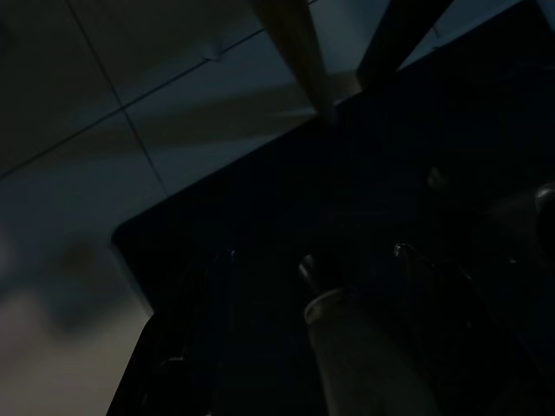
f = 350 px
- Quick one: depth of the spot at (121, 112)? A rough figure will do.
- About 73 cm.
- From where this photo was taken, how far away is the spot at (158, 198)? A rough figure will do.
- 73 cm or so.
- Estimate depth: the spot at (122, 221). A rough figure will do.
- The depth is 74 cm.
